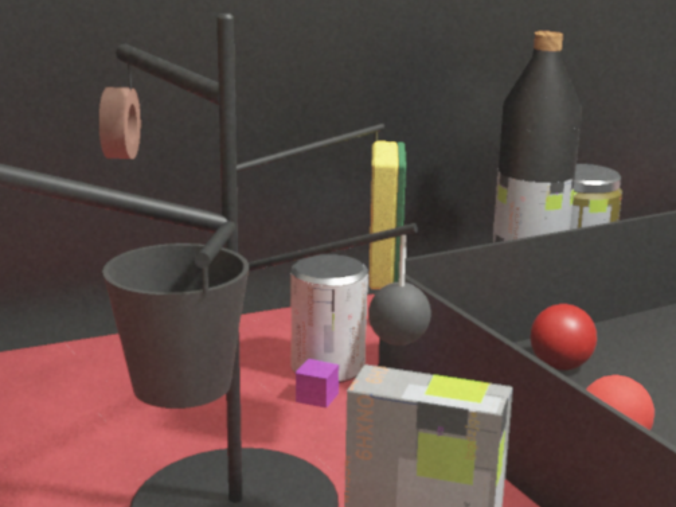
Q: What's the distance to pixel x=386, y=504 from the camera position?
A: 64.4 cm
Q: Estimate depth: pixel x=121, y=152.
A: 83.6 cm
Q: Need the closer of the cup at x=180, y=326 and the bottle at x=538, y=147 to the camera.
A: the cup
Q: Out of pixel x=402, y=105 and pixel x=340, y=379, which one is the farther away?
A: pixel x=402, y=105
Q: Where along the depth axis is pixel x=425, y=0, counting from the camera?
A: 122.8 cm
